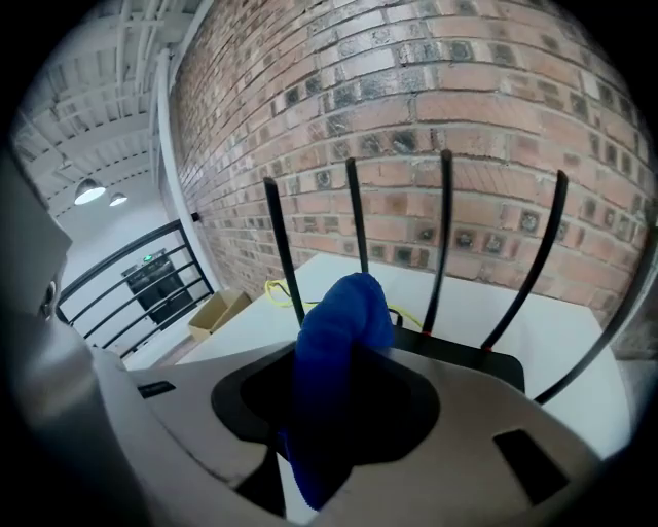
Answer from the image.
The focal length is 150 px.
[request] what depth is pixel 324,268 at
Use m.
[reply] About 0.425 meters.
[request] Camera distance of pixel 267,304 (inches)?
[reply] I'd estimate 12.7 inches.
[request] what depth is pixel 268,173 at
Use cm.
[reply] Depth: 47.4 centimeters.
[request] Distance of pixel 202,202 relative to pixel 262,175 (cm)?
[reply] Best guess: 94.9 centimeters.
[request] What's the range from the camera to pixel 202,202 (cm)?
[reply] I'd estimate 100.1 centimeters.
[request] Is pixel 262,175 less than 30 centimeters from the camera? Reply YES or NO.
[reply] NO
